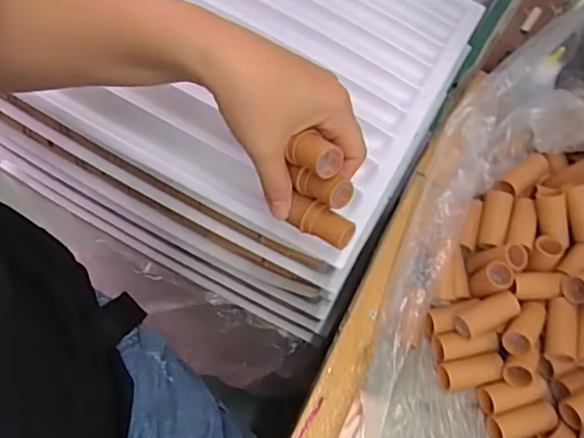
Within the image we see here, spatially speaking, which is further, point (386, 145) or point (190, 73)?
point (386, 145)

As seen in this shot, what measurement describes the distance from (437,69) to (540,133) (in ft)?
0.345

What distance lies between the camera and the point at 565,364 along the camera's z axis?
0.394 metres

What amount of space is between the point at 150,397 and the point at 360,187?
9.16 inches

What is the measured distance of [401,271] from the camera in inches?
15.87

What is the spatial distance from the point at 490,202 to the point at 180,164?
0.252m

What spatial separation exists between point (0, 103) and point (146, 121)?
0.159m

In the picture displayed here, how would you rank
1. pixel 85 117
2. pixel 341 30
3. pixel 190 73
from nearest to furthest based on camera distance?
pixel 190 73, pixel 85 117, pixel 341 30

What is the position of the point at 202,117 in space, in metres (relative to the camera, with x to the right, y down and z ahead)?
(-0.072, -0.081, 0.423)

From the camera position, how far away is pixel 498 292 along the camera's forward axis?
395mm

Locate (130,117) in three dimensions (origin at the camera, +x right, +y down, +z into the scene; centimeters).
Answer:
(-12.9, -8.1, 42.2)

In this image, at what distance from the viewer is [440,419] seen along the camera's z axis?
38.9 cm

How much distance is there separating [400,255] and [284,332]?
249mm

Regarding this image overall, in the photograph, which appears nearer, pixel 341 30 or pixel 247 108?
pixel 247 108

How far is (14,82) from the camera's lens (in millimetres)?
345

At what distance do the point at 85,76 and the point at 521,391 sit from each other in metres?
0.370

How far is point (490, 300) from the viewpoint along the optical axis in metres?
0.394

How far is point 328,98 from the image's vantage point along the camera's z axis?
322 millimetres

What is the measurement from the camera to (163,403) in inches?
16.67

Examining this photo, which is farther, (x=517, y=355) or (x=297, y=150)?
(x=517, y=355)

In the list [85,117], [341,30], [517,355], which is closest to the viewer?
[517,355]

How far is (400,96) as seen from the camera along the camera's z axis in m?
0.457

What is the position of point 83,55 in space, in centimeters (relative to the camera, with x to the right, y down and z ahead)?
(-12.4, -9.7, 31.5)
